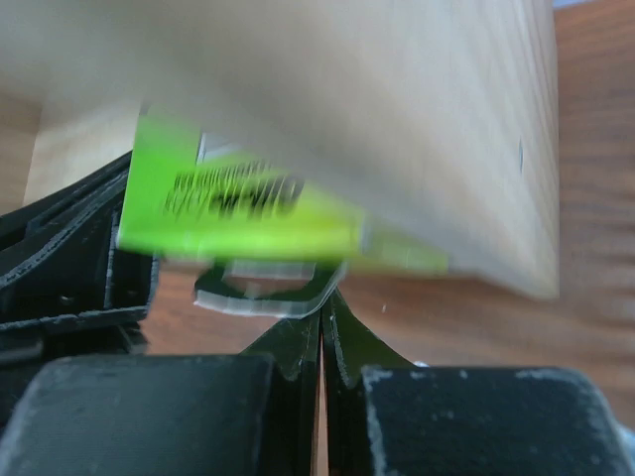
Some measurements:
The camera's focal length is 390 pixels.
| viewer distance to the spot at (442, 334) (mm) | 328 |
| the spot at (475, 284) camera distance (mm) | 319 |
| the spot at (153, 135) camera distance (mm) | 137 |
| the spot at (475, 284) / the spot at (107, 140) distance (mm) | 296 |
